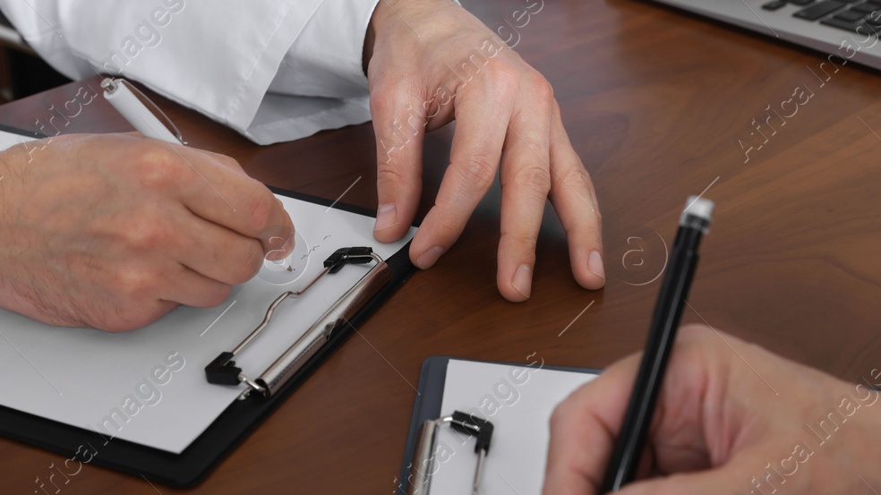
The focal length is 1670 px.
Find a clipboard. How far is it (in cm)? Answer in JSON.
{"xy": [68, 432], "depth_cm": 70.3}
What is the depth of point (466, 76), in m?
0.875
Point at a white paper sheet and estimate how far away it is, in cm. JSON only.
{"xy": [100, 357], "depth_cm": 74.9}
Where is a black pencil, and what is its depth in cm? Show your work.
Location: (658, 343)
Edges: (615, 489), (701, 200)
Size in the image = √((701 - 615)² + (489 - 200)²) = 302 px
Real size ≈ 10.7 cm
Depth = focal length · real size / size in the image = 1670 · 10.7 / 302 = 59.2 cm
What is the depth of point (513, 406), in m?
0.717
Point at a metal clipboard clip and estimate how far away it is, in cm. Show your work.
Location: (312, 334)
Edges: (211, 384), (383, 258)
Size in the image = √((383 - 211)² + (384 - 258)²) = 213 px
Real size ≈ 9.6 cm
Depth = focal length · real size / size in the image = 1670 · 9.6 / 213 = 75.3 cm
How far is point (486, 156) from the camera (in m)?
0.844
